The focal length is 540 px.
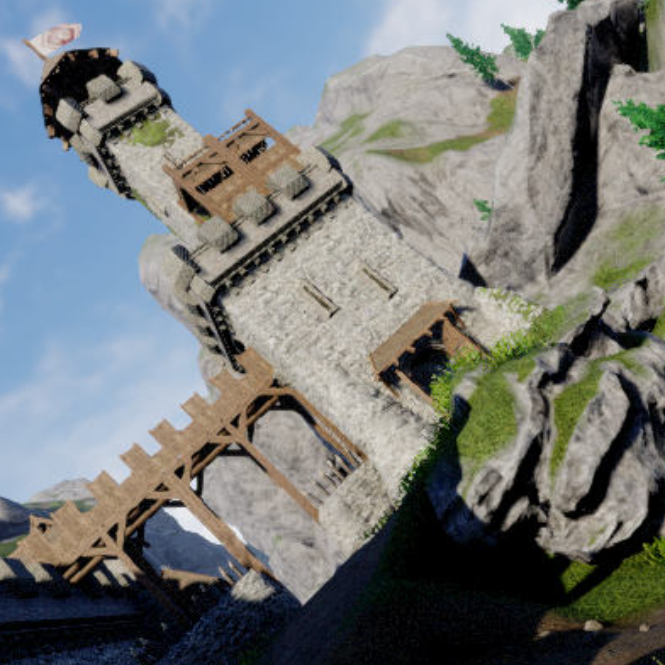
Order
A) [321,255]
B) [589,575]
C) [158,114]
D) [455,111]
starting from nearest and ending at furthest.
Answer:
[589,575], [321,255], [158,114], [455,111]

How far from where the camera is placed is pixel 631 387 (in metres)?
12.6

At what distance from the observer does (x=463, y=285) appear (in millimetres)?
29537

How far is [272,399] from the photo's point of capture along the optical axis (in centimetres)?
3289

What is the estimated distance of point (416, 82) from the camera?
3074 inches

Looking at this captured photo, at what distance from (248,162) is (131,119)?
8481 millimetres

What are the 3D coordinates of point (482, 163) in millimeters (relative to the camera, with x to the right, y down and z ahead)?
(15187, -16517, 55559)

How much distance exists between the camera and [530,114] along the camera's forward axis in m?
34.4

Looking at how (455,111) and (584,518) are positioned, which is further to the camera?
(455,111)

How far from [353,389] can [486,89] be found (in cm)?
5251

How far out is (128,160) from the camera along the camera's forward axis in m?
37.8

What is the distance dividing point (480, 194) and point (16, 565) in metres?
48.6

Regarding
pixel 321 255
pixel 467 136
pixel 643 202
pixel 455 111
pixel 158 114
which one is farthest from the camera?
pixel 455 111

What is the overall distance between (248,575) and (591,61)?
3589 centimetres

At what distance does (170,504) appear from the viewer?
30.1 m

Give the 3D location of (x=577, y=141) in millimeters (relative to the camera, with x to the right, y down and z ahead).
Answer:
(15409, -11731, 34422)

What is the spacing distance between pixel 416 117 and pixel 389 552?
6478cm

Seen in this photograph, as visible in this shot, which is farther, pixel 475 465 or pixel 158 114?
pixel 158 114

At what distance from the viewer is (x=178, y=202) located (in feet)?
119

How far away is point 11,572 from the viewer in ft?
72.9

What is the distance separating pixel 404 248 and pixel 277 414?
105 feet

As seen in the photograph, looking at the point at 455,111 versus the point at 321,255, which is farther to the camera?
the point at 455,111

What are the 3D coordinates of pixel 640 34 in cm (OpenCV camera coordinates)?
(2240, -2126, 4045)
